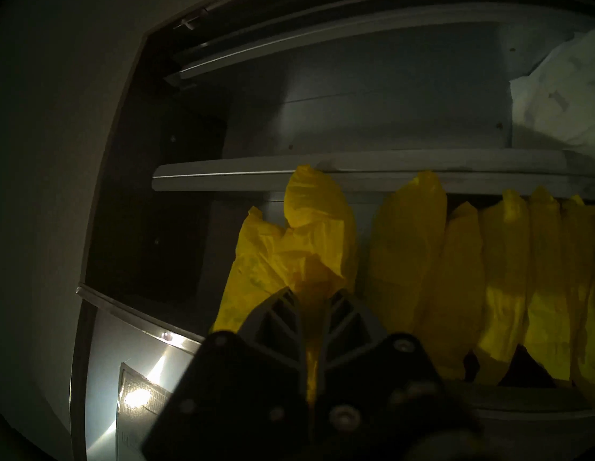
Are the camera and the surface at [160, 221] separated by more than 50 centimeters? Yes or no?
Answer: no
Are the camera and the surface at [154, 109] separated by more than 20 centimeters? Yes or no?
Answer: yes
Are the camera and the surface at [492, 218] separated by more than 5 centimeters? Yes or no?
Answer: yes
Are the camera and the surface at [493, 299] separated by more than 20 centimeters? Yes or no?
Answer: no
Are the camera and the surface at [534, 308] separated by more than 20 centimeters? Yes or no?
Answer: no
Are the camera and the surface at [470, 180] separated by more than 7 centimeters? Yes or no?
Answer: yes
